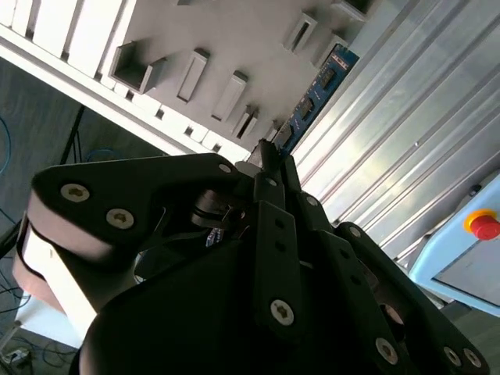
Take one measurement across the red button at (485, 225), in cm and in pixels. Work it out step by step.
Real span ≈ 2.8 cm
Edges: (485, 216), (485, 240)
Span in pixels = 240 - 216 = 24 px
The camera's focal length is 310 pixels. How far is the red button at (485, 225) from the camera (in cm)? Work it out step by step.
Distance = focal length · real span / span in pixels = 310 · 2.8 / 24 = 36.2 cm
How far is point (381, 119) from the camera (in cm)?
35.6
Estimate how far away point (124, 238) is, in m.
0.07
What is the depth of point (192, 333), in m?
0.06
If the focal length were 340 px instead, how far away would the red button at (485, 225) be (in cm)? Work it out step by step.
Distance = focal length · real span / span in pixels = 340 · 2.8 / 24 = 39.7 cm
